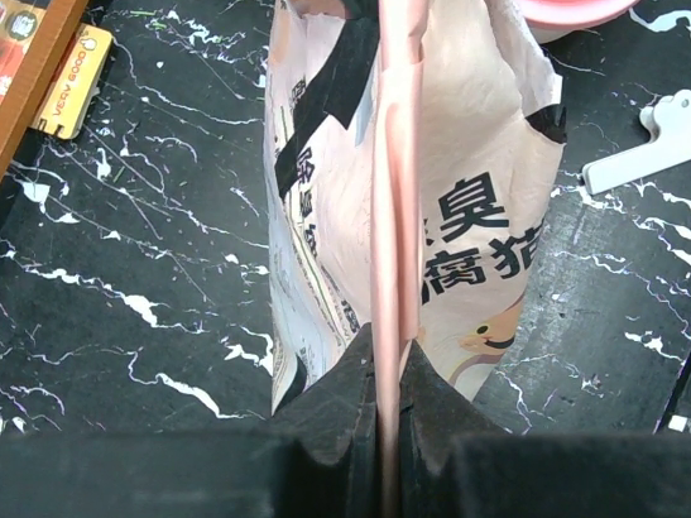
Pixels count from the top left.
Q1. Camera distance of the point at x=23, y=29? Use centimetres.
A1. About 39.6 centimetres

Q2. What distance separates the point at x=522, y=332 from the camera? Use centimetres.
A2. About 35.3 centimetres

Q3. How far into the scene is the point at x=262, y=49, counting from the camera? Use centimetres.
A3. About 39.1 centimetres

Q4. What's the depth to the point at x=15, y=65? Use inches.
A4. About 15.4 inches

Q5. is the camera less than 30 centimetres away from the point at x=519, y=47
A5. Yep

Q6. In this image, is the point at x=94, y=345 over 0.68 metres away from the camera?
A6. Nope

